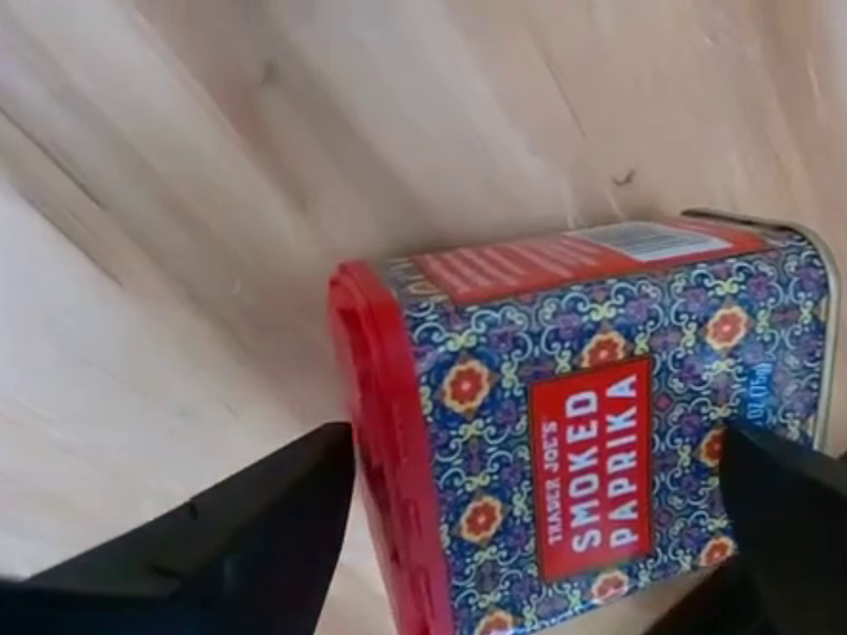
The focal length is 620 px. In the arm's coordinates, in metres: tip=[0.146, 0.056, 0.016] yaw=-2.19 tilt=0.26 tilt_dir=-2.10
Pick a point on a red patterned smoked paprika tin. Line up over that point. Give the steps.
Red patterned smoked paprika tin: pixel (595, 431)
Spot straight below the gripper: (547, 449)
Gap right in the image ≈ 0.003 m
Gap up in the image ≈ 0.010 m
Image right, in the arm's axes = (cos(yaw), sin(yaw)) = (cos(-2.19), sin(-2.19)) = (-0.580, -0.814)
Image up, in the arm's axes = (-sin(yaw), cos(yaw)) = (0.814, -0.580)
Move = gap right × image right + gap up × image up = 0.003 × (-0.580, -0.814) + 0.010 × (0.814, -0.580) = (0.006, -0.008) m
Target = tip + move = (0.146, 0.056) + (0.006, -0.008) = (0.152, 0.048) m
Length of the move = √(0.006² + (-0.008)²) = 0.010 m
Lined up before the move (within 0.02 m)? 0.010 < 0.02, so yes
